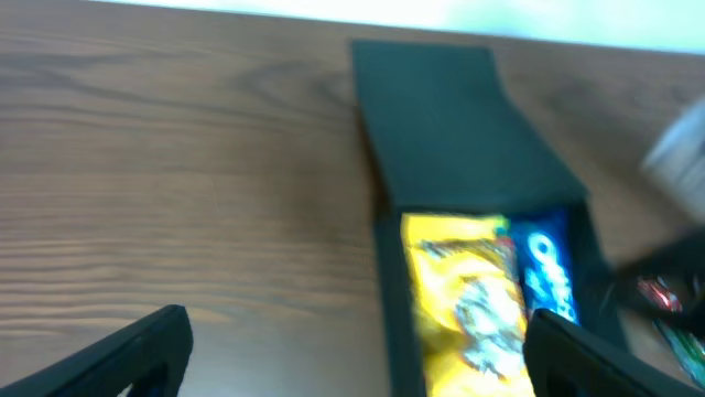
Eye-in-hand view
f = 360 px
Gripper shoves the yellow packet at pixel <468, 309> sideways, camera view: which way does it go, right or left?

Right

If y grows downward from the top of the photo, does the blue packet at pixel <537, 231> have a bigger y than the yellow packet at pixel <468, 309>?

No

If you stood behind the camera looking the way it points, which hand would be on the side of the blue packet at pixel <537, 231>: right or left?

Right

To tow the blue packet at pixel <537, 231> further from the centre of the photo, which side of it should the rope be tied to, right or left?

Right

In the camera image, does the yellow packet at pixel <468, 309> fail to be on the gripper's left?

Yes

